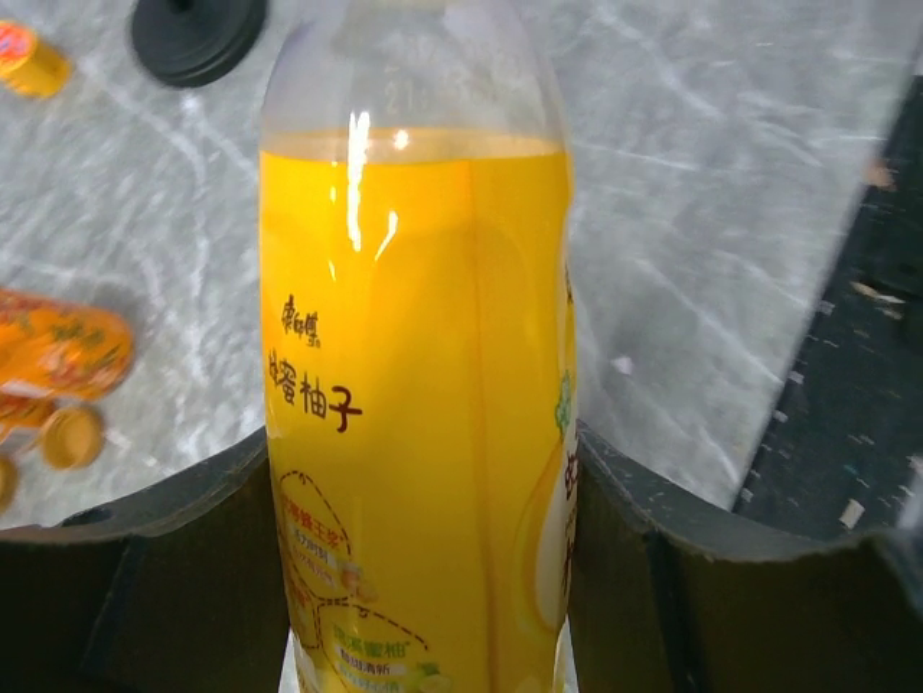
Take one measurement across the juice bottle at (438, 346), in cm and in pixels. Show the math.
Real span ≈ 4.9 cm
Edge pixels: (262, 350), (572, 344)
Span in the image = sqrt((572 - 262)^2 + (350 - 344)^2) = 310 px
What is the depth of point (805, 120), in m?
0.300
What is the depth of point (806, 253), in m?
0.285
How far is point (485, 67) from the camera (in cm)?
7.3
